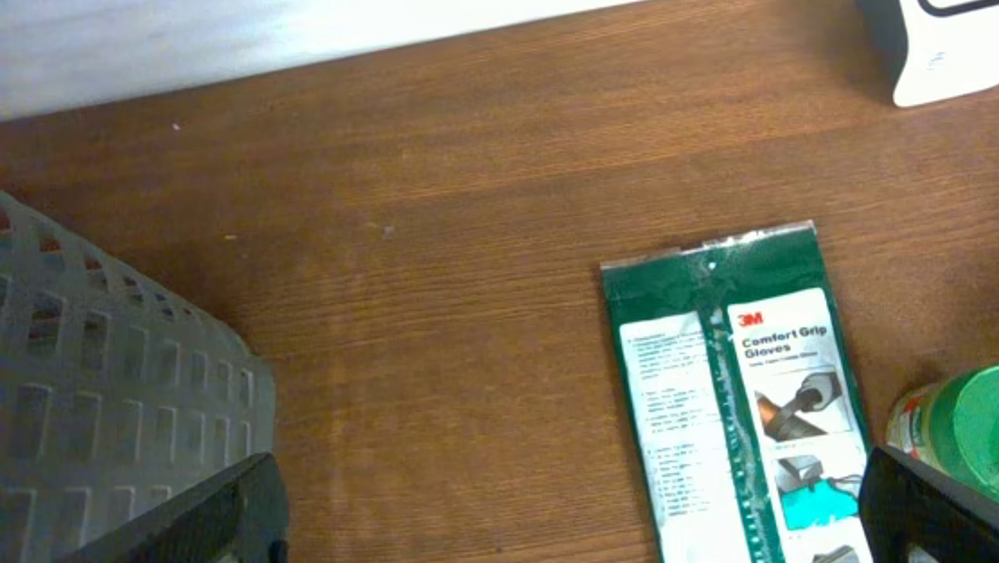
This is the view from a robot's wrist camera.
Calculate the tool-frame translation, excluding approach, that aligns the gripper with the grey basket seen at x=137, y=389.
195 millimeters to the left, 86 millimeters down
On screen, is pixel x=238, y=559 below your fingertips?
yes
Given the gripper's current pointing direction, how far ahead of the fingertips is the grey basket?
138 millimeters
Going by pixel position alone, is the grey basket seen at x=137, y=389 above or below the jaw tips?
above
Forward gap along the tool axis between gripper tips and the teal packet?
202 millimeters
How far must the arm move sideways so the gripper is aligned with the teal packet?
102 millimeters to the right
